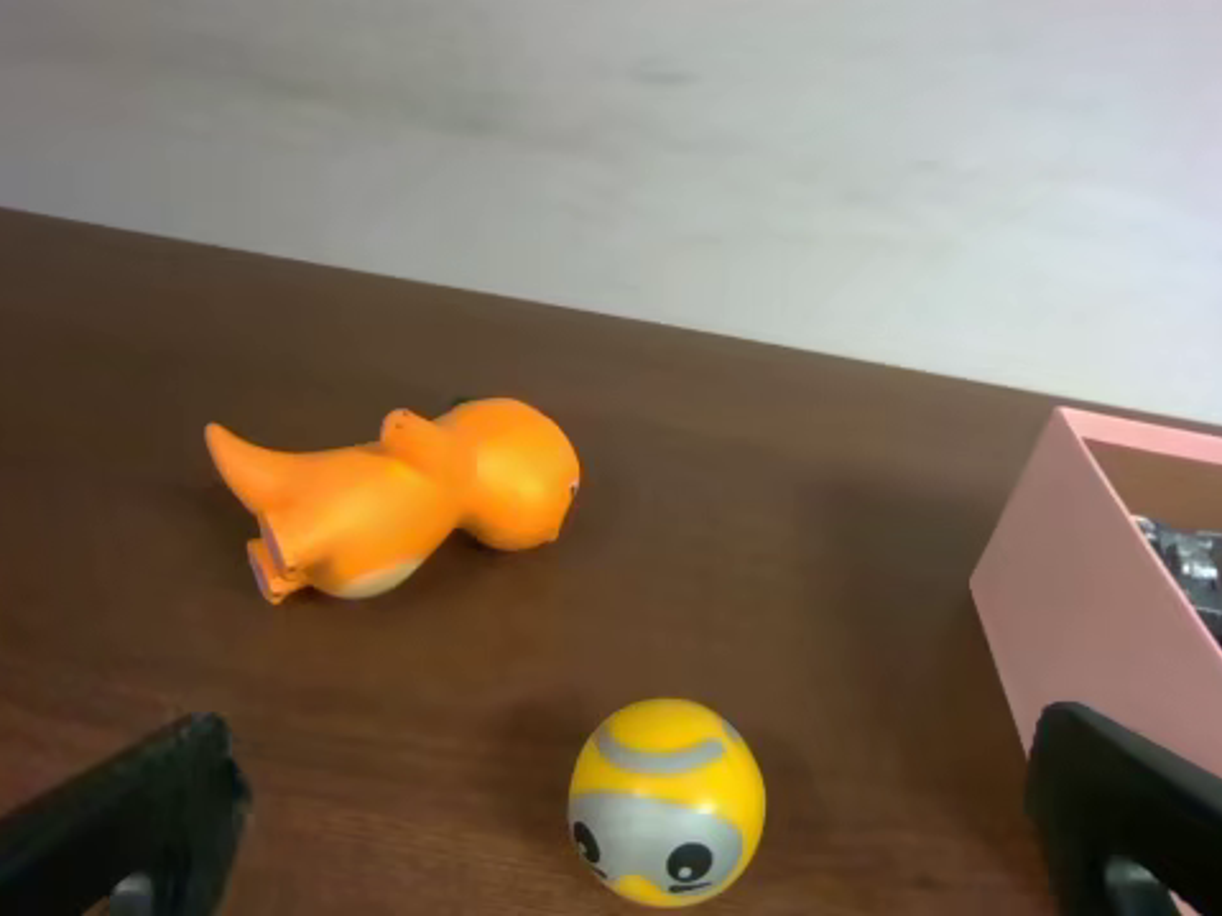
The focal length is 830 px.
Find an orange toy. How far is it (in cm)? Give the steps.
Location: (360, 506)
Opposite edges: (255, 513), (577, 484)
Size in pixels = sqrt((577 - 255)^2 + (513 - 484)^2) = 323 px
Physical size: about 12.9 cm
Distance from the camera = focal length * physical size / size in pixels = 830 * 12.9 / 323 = 33.1 cm
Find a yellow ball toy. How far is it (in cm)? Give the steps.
Location: (667, 799)
Opposite edges: (570, 803), (764, 803)
Size in pixels = 764 - 570 = 194 px
Physical size: about 5.7 cm
Distance from the camera = focal length * physical size / size in pixels = 830 * 5.7 / 194 = 24.4 cm
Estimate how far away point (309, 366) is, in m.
0.493
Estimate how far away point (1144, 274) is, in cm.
58.2
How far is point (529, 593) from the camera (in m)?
0.356
